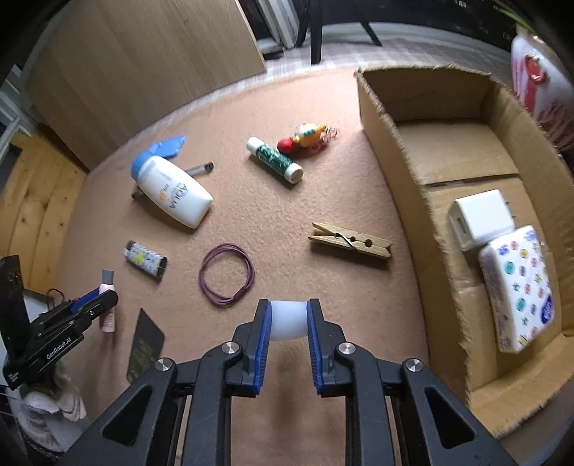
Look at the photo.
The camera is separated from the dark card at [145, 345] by 19cm.
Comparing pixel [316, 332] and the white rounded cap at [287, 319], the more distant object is the white rounded cap at [287, 319].
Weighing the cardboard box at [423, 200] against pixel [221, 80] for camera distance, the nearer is the cardboard box at [423, 200].
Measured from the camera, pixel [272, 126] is 23cm away.
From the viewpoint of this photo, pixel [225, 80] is 29cm away.
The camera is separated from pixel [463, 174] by 14cm.
